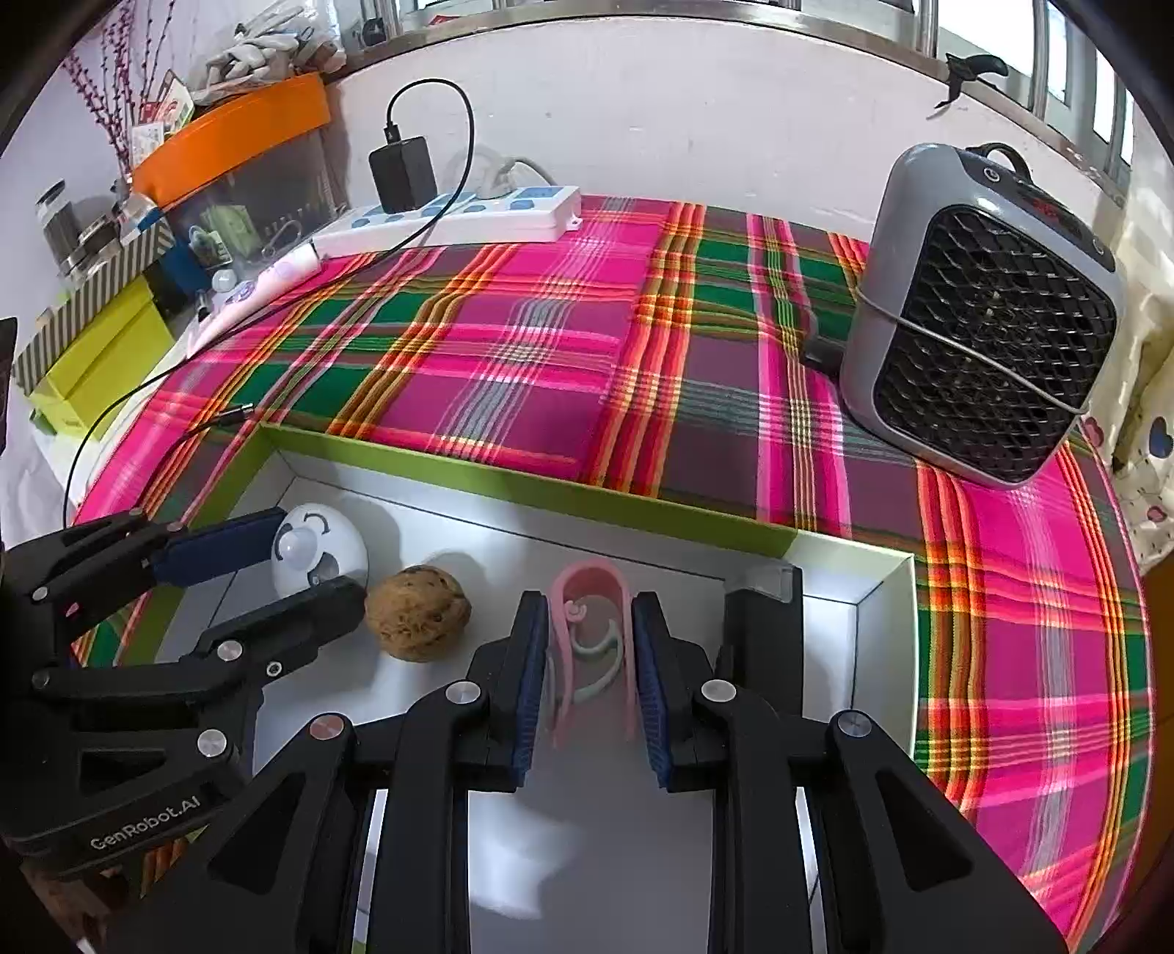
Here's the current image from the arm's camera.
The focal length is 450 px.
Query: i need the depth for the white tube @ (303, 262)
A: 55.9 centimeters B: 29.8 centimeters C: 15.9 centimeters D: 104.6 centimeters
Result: B: 29.8 centimeters
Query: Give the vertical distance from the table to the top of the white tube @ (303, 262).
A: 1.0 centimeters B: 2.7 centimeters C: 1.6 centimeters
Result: B: 2.7 centimeters
